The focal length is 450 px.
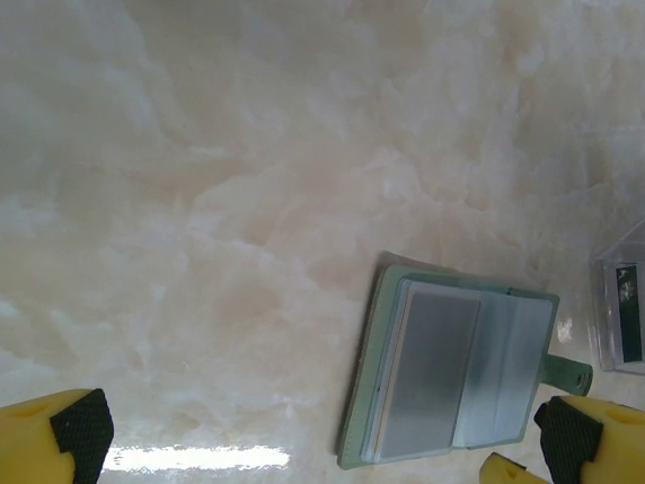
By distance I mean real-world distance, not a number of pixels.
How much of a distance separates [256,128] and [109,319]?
0.090 metres

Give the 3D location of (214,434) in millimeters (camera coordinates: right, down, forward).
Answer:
(-45, 81, 184)

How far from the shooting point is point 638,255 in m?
0.318

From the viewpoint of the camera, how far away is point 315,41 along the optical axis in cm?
18.3

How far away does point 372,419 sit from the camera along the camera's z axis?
21.8 cm

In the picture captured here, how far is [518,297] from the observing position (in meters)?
0.266

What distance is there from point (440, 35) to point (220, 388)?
193 mm

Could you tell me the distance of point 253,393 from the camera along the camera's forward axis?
0.626ft

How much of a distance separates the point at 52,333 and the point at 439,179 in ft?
0.603

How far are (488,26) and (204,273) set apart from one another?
0.193m

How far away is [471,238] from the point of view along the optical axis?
25.0 centimetres

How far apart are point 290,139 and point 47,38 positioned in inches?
3.46

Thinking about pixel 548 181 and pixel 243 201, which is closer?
pixel 243 201

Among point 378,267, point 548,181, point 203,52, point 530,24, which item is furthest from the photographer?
point 548,181

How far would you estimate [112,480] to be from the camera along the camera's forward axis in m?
0.164

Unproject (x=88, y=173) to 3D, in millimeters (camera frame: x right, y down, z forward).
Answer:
(-78, -23, 147)

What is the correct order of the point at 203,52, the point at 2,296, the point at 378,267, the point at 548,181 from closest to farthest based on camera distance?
the point at 2,296 → the point at 203,52 → the point at 378,267 → the point at 548,181

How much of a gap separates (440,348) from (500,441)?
98 millimetres

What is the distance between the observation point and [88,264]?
0.151 m

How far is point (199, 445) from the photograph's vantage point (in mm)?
181

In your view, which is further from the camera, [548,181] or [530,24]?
[548,181]

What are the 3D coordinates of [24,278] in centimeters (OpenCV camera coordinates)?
(-9.6, 1.2, 14.1)

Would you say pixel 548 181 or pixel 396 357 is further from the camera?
pixel 548 181
